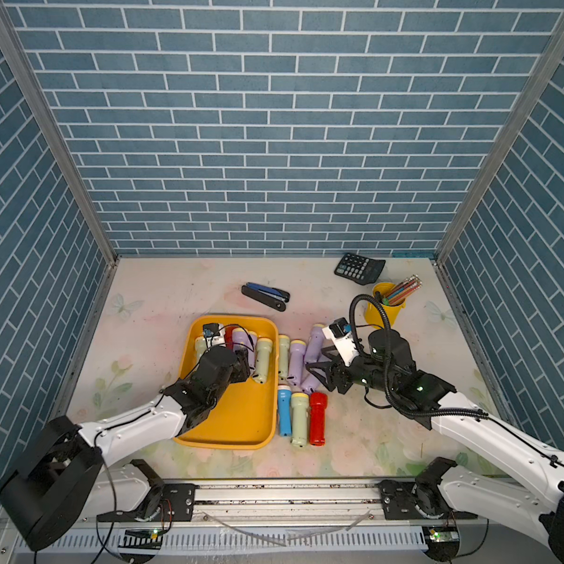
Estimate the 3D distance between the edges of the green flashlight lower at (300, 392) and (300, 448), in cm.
12.8
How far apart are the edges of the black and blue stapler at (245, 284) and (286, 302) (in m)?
0.15
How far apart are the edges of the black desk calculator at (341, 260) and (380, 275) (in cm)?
14.2
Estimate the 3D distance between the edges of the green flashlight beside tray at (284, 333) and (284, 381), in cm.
13.5
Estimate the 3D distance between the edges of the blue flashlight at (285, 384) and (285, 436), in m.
0.12
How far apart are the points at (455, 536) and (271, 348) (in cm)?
57.7
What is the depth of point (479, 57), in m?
0.81
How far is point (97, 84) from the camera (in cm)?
84.5
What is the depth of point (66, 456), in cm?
47.1
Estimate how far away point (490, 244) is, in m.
1.02
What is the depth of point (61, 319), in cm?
97.8
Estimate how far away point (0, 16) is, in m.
0.72
